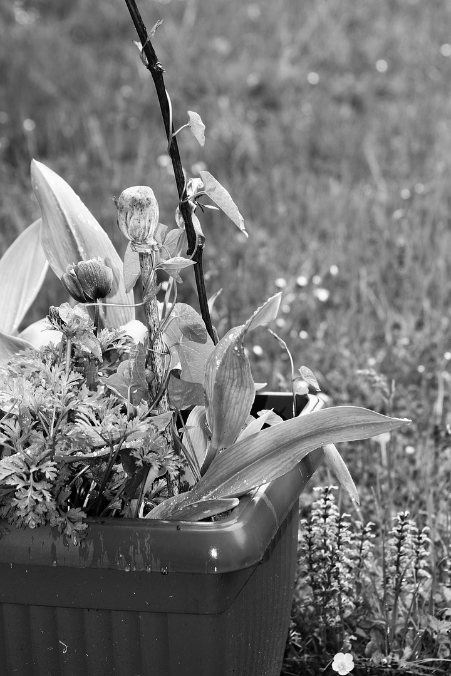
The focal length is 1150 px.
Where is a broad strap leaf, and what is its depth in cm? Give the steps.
Position in the image: (279, 453)
Edge pixels: (153, 509), (408, 420)
Size in the image = √((408 - 153)² + (509 - 420)²) = 270 px
Actual size ≈ 18.0 cm
Distance from the camera = focal length × actual size / size in the image = 1150 × 18.0 / 270 = 76.7 cm
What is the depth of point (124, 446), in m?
0.740
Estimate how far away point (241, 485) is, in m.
0.765
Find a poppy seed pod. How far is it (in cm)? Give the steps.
Position in the image: (138, 213)
Edge pixels: (137, 185), (138, 243)
Size in the image = √((138 - 137)² + (243 - 185)²) = 58 px
Actual size ≈ 3.8 cm
Distance from the camera = focal length × actual size / size in the image = 1150 × 3.8 / 58 = 75.3 cm
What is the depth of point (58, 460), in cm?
74.3
